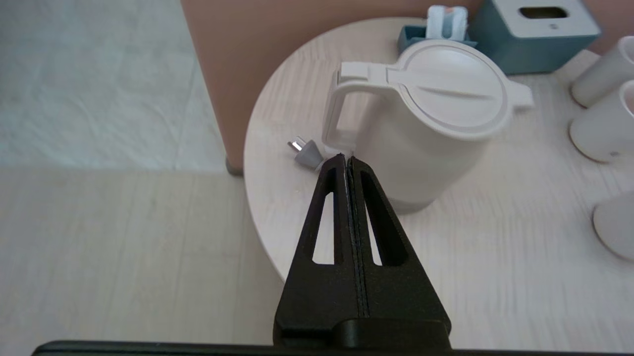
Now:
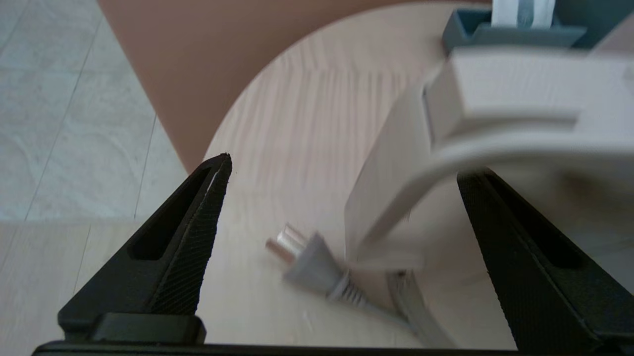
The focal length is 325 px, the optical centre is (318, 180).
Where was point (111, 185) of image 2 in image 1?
[154, 142]
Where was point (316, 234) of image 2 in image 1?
[311, 140]
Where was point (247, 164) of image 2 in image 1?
[278, 108]
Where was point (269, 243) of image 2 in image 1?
[288, 143]
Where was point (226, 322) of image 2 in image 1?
[267, 178]
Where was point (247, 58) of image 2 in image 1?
[274, 47]
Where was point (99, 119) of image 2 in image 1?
[143, 88]
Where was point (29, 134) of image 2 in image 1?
[88, 98]
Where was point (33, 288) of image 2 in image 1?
[98, 216]
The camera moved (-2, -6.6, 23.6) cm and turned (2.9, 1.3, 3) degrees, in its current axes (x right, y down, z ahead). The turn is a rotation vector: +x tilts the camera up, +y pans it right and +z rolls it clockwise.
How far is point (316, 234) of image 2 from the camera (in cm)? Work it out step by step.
Match in image 1: (311, 140)
Lens distortion: small
Corrected for the turn = (311, 140) rotated by (-2.9, -1.3, -3) degrees = (302, 157)
Parallax in y = 157 − 234 = -77 px
Pixels from centre = 157 − 180 = -23 px
Depth = (focal length × move down − pixels from centre × move ahead) ÷ parallax = (325 × (-6.6) − (-23) × 23.6) ÷ (-77) = (-2145 − (-542.8)) ÷ (-77) = -1602.2 ÷ (-77) = 20.8 cm
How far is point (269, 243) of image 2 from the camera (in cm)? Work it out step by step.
Match in image 1: (288, 143)
Lens distortion: small
Corrected for the turn = (288, 143) rotated by (-2.9, -1.3, -3) degrees = (279, 161)
Parallax in y = 161 − 243 = -82 px
Pixels from centre = 161 − 180 = -19 px
Depth = (focal length × move down − pixels from centre × move ahead) ÷ parallax = (325 × (-6.6) − (-19) × 23.6) ÷ (-82) = (-2145 − (-448.4)) ÷ (-82) = -1696.6 ÷ (-82) = 20.7 cm
